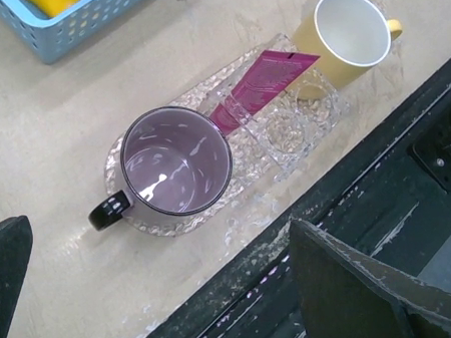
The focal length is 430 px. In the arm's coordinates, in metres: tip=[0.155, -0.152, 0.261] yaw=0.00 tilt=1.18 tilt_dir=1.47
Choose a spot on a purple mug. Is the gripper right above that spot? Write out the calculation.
Purple mug: at (172, 178)
Going straight down, the gripper lands at: (104, 274)
Gap right in the picture ≈ 0.059 m
Gap up in the picture ≈ 0.090 m
Picture right, in the arm's axes = (cos(yaw), sin(yaw)) = (cos(0.00), sin(0.00)) = (1.000, 0.000)
Picture up, in the arm's axes = (-sin(yaw), cos(yaw)) = (0.000, 1.000)
Move = gap right * picture right + gap up * picture up = 0.059 * (1.000, 0.000) + 0.090 * (0.000, 1.000) = (0.059, 0.090) m
Goal = tip + move = (0.155, -0.152) + (0.059, 0.090) = (0.214, -0.062) m
Distance to move = sqrt(0.059^2 + 0.090^2) = 0.108 m
Lined up (within 0.02 m)? 0.108 >= 0.02, so no
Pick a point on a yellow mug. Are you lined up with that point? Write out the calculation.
Yellow mug: at (347, 33)
Going straight down, the gripper lands at: (104, 274)
Gap right in the picture ≈ 0.230 m
Gap up in the picture ≈ 0.241 m
Picture right, in the arm's axes = (cos(yaw), sin(yaw)) = (cos(0.00), sin(0.00)) = (1.000, 0.000)
Picture up, in the arm's axes = (-sin(yaw), cos(yaw)) = (0.000, 1.000)
Move = gap right * picture right + gap up * picture up = 0.230 * (1.000, 0.000) + 0.241 * (0.000, 1.000) = (0.230, 0.241) m
Goal = tip + move = (0.155, -0.152) + (0.230, 0.241) = (0.385, 0.089) m
Distance to move = sqrt(0.230^2 + 0.241^2) = 0.333 m
Lined up (within 0.02 m)? 0.333 >= 0.02, so no
